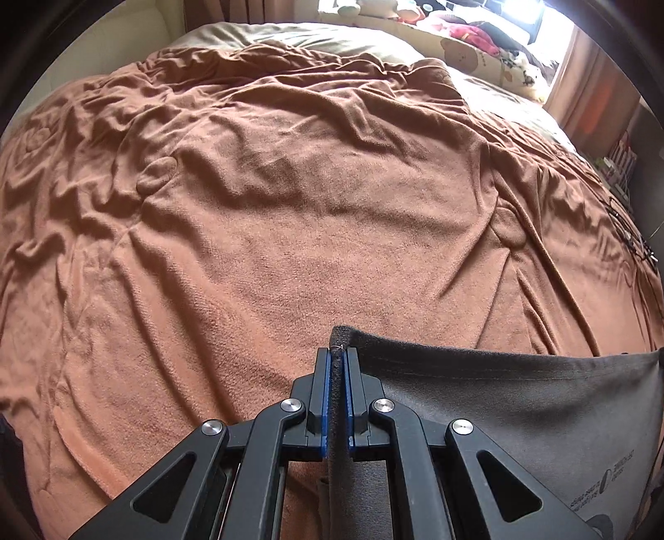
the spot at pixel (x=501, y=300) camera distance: 18.8 cm
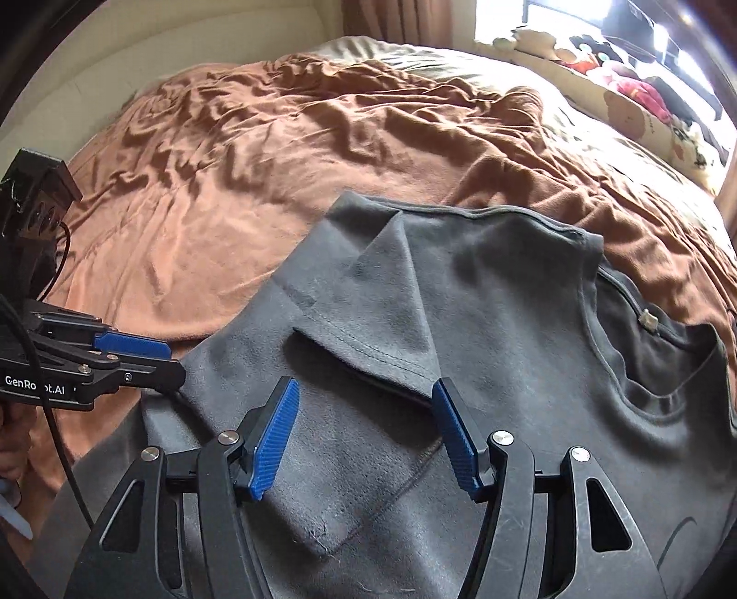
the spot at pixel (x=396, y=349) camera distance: 15.4 cm
